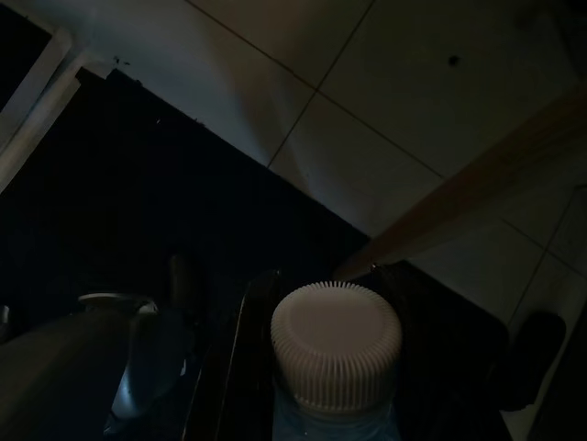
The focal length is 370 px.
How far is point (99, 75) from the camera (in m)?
0.611
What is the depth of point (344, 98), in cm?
68.4
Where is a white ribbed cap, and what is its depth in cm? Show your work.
Location: (335, 330)
Opposite edges: (336, 282), (336, 413)
Size in the image = 413 − 282 = 131 px
Real size ≈ 2.7 cm
Distance from the camera = focal length × real size / size in the image = 370 × 2.7 / 131 = 7.6 cm
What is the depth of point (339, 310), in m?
0.075
